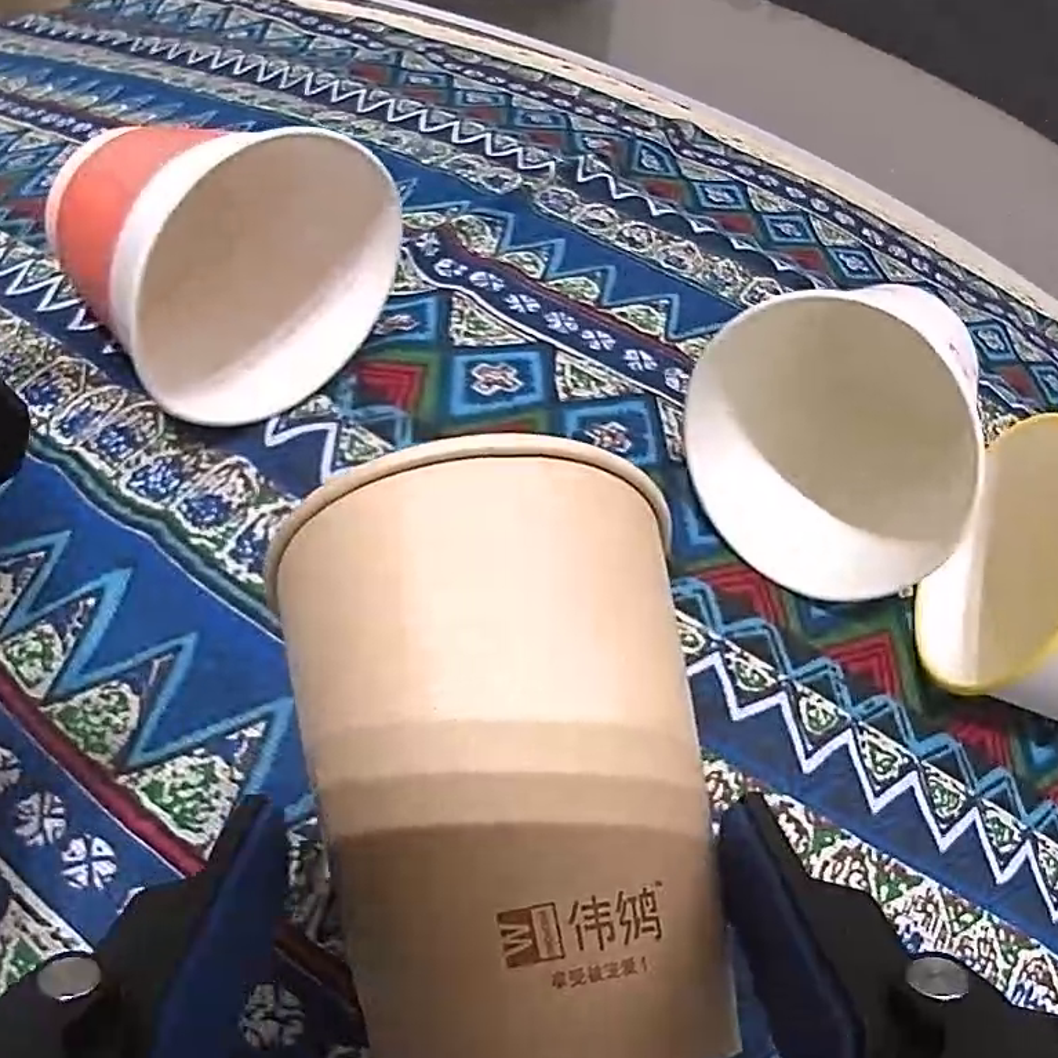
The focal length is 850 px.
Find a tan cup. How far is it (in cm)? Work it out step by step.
Location: (475, 597)
Edges: (320, 812), (696, 730)
Size in the image = sqrt((696 - 320)^2 + (812 - 730)^2) = 385 px
True size ≈ 5.1 cm
Distance from the camera = focal length * true size / size in the image = 850 * 5.1 / 385 = 11.3 cm
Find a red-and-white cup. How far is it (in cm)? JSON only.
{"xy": [236, 262], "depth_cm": 19.1}
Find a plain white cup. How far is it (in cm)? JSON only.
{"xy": [835, 436], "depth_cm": 20.4}
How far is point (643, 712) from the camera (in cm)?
10.6
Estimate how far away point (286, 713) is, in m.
0.163
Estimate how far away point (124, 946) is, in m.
0.080
